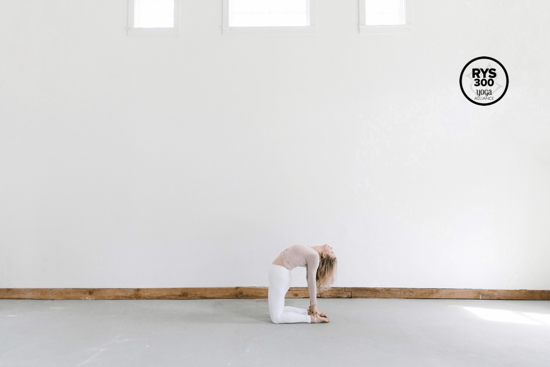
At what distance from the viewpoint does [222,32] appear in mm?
4355

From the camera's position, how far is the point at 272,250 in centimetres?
427

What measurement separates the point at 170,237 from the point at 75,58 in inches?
107

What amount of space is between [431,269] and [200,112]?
12.0 ft

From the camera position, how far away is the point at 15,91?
437 centimetres

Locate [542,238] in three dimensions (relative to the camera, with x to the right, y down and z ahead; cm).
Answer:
(347, 72, 424)

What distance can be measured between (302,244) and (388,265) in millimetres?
1152

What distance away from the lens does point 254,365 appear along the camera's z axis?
2.47m

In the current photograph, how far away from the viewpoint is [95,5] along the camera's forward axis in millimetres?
4367

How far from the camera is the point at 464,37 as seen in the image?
4340mm

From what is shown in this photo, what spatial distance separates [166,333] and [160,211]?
167cm

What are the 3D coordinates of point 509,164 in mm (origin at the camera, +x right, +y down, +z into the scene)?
(3079, -249, 4285)

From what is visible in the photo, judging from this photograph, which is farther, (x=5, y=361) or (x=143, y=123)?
(x=143, y=123)

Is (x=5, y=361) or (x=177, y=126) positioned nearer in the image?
(x=5, y=361)

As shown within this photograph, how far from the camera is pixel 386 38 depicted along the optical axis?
4.34m

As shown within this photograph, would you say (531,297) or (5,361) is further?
(531,297)

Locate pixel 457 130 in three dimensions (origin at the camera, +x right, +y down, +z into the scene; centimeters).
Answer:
(242, -71, 432)

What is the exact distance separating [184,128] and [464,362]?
3863 mm

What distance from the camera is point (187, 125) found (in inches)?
171

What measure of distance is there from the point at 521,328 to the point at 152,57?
17.3 ft

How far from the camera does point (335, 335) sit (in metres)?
3.04
